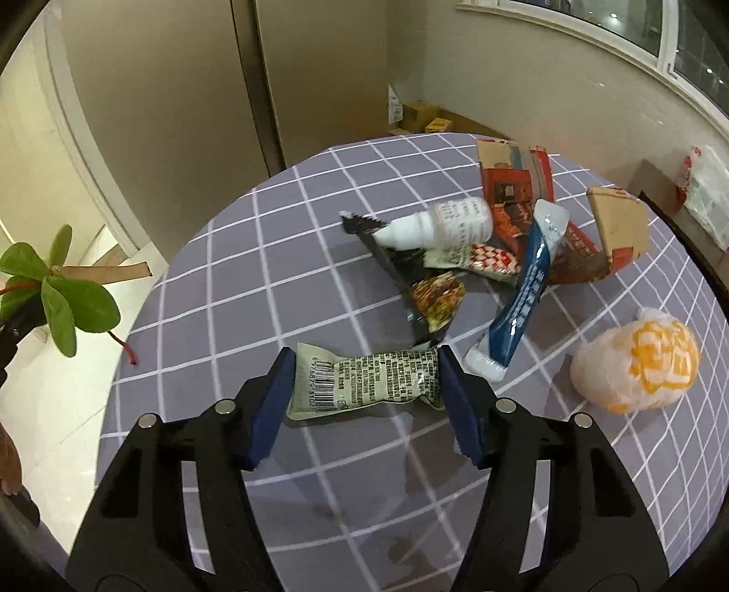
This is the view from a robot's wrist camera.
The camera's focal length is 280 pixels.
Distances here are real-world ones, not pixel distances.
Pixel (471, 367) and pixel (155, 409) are 16.5 cm apart.
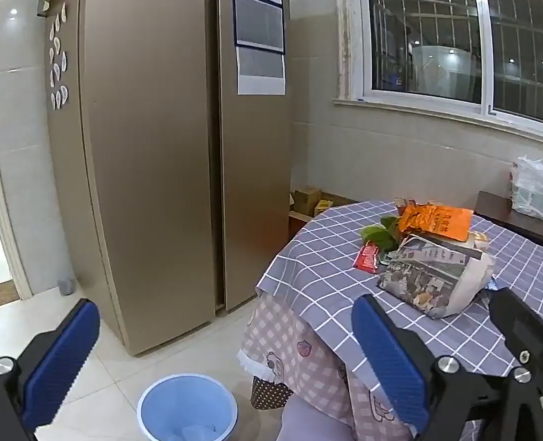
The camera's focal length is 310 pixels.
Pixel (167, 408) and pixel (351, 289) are 67.5 cm apart.
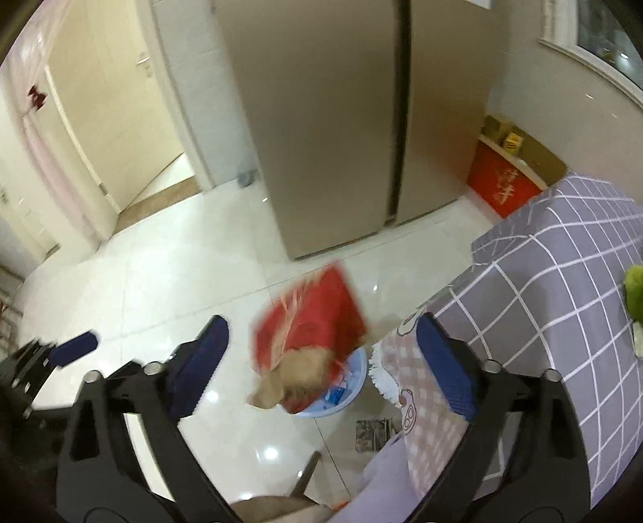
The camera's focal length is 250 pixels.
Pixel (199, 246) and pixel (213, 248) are 8.7 cm apart.
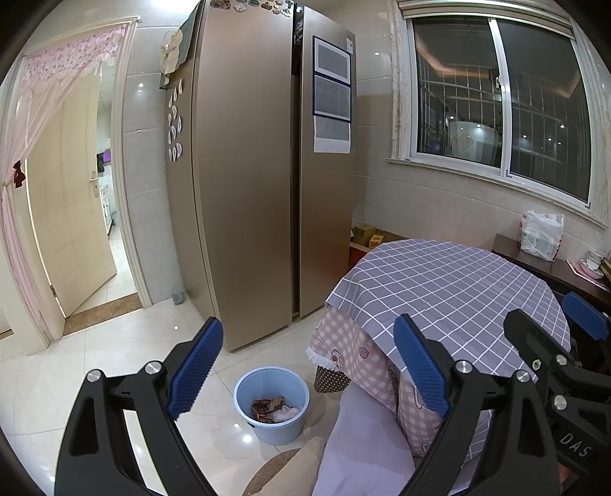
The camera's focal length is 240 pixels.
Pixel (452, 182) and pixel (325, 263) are 94.8 cm apart.
